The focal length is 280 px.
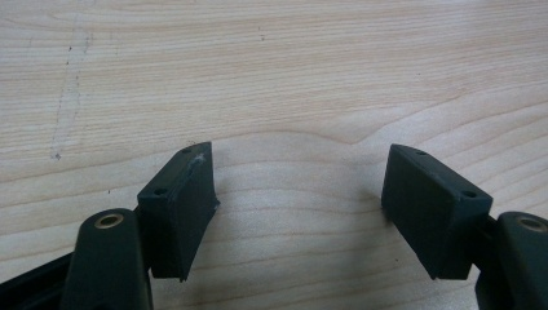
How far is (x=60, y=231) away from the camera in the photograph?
0.105m

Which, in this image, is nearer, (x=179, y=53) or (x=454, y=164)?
(x=454, y=164)

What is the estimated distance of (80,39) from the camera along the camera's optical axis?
150 millimetres

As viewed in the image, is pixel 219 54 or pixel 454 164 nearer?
pixel 454 164

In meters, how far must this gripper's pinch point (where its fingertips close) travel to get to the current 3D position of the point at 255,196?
0.019

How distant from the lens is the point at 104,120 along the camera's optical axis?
0.127m

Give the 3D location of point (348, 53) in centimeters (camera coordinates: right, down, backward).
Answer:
(3.9, -5.3, -14.5)

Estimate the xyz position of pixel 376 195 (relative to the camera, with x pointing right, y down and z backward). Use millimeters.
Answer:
(41, 16, -111)

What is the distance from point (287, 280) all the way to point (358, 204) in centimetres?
3.9

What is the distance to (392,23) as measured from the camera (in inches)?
6.14

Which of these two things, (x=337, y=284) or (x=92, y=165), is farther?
(x=92, y=165)

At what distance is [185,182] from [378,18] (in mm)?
146

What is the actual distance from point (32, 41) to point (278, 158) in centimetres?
14.8

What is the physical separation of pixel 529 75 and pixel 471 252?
0.417ft

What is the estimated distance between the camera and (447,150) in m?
0.120

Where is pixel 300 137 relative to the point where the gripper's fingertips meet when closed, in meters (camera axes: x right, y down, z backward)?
(0.002, -0.015, -0.009)

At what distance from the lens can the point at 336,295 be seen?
0.095 m

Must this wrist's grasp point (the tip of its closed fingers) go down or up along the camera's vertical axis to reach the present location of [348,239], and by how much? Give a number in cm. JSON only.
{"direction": "down", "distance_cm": 2.4}

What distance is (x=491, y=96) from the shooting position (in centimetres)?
13.3

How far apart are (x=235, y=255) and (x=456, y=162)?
0.323ft

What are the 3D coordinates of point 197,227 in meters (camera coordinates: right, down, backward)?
(-0.021, 0.020, -0.077)

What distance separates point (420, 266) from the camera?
0.326 feet

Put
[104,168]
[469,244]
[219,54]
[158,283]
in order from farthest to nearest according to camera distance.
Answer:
1. [219,54]
2. [104,168]
3. [158,283]
4. [469,244]

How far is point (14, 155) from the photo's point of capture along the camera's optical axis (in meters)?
0.119

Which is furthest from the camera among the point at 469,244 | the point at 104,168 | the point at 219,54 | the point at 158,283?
the point at 219,54

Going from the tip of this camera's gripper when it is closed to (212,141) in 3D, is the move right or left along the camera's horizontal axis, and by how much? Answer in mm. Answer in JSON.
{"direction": "left", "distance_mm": 36}
